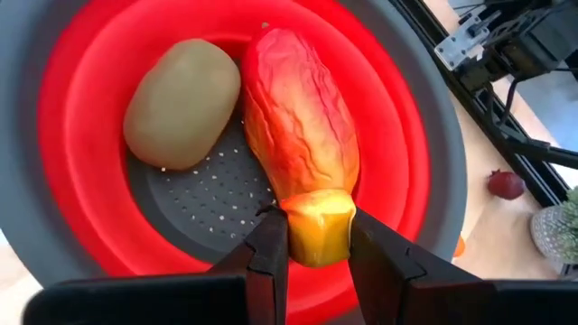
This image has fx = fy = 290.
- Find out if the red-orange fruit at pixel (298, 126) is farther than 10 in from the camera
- no
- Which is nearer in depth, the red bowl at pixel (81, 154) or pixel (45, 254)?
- pixel (45, 254)
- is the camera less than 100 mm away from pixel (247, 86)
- no
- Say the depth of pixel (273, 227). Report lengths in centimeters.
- 8.7 cm
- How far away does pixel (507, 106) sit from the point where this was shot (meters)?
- 0.513 m
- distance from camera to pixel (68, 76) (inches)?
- 4.4 in
